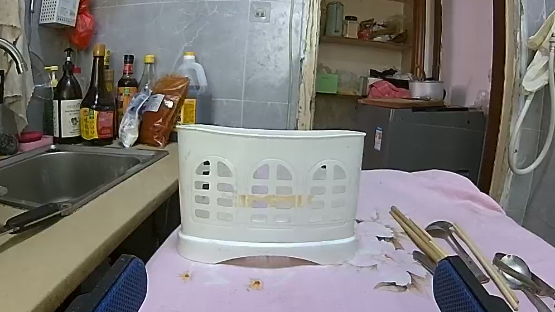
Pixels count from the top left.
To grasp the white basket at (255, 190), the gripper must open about 11.7 cm.
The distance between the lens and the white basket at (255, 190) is 30.8 cm.
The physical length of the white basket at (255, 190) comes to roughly 17.4 cm.
